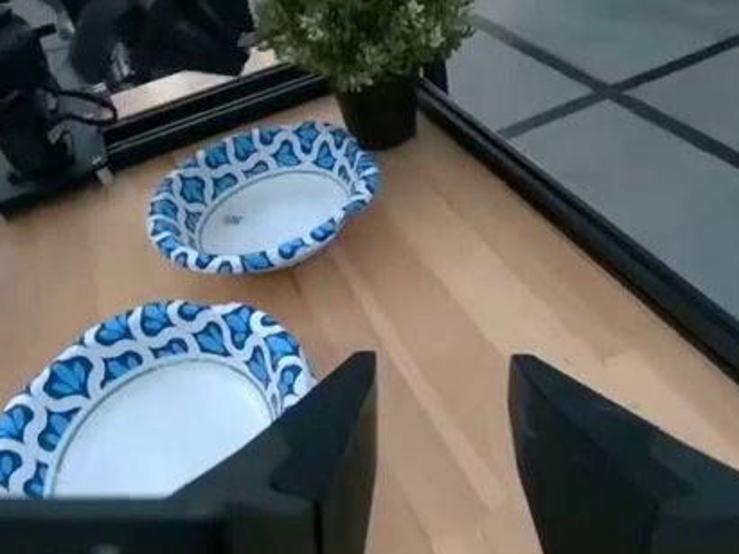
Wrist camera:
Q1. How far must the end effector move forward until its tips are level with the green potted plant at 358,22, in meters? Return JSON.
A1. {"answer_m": 0.378}

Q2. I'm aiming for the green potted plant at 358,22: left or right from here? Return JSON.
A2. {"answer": "left"}

